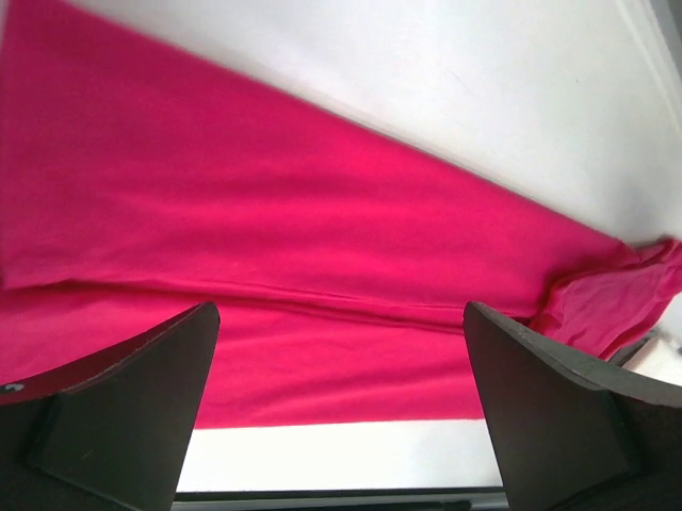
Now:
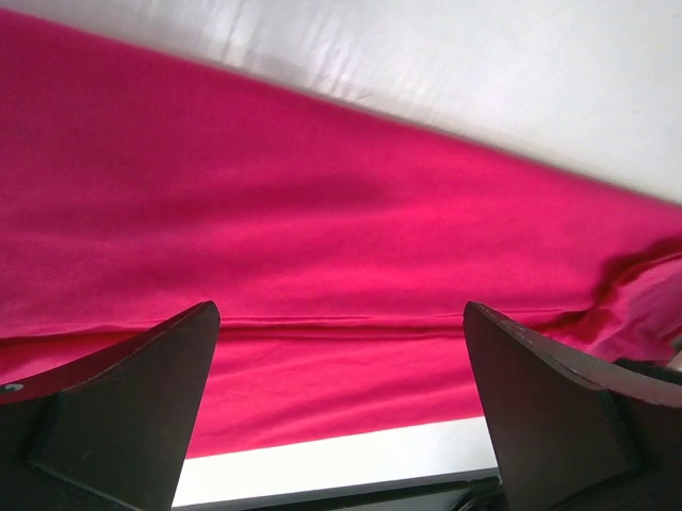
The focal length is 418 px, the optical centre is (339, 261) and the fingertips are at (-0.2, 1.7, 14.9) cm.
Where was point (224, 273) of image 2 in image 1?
[253, 244]
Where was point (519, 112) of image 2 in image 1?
[471, 139]
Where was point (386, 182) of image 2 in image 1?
[376, 183]
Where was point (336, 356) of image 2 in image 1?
[328, 335]
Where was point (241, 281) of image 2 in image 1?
[264, 253]
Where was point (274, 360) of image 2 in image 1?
[279, 331]
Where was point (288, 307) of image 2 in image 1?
[297, 281]
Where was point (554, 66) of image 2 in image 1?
[496, 109]
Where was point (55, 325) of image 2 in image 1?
[122, 272]
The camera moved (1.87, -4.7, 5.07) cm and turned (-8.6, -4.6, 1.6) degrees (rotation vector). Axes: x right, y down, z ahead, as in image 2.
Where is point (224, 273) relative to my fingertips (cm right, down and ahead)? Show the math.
Same point in image 1: (253, 244)
Lens distortion: small
With the camera's turn undone = (253, 244) rotated by (8.6, 4.6, -1.6) degrees = (285, 183)
Parallax in y = 183 - 273 = -90 px
Pixels from centre = 183 - 261 = -78 px
Depth = (focal length * move down - pixels from centre * move ahead) / parallax = (418 * (-4.7) - (-78) * 5.07) / (-90) = (-1964.6 - (-395.46)) / (-90) = -1569.14 / (-90) = 17.4 cm
Right of the camera = (x - centre x) * depth / focal length = (224 - 339) * 17.4 / 418 = -4.8 cm
Down from the camera = (y - centre y) * depth / focal length = (273 - 261) * 17.4 / 418 = 0.5 cm
From the fingertips = (right, down, depth) - fingertips = (-4.8, 0.5, 17.4) - (-0.2, 1.7, 14.9) = (-4.6, -1.2, 2.5) cm
Between the fingers? no
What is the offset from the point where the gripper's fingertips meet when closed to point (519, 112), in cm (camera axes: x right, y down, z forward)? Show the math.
Same point in image 1: (471, 139)
Lens distortion: small
With the camera's turn undone = (471, 139) rotated by (8.6, 4.6, -1.6) degrees = (514, 58)
Parallax in y = 58 - 112 = -54 px
Pixels from centre = 58 - 261 = -203 px
Depth = (focal length * move down - pixels from centre * move ahead) / parallax = (418 * (-4.7) - (-203) * 5.07) / (-54) = (-1964.6 - (-1029.21)) / (-54) = -935.39 / (-54) = 17.3 cm
Right of the camera ~ 7.5 cm
Down from the camera ~ -6.3 cm
From the fingertips = (right, down, depth) - fingertips = (7.5, -6.3, 17.3) - (-0.2, 1.7, 14.9) = (7.7, -8.0, 2.4) cm
Between the fingers? no
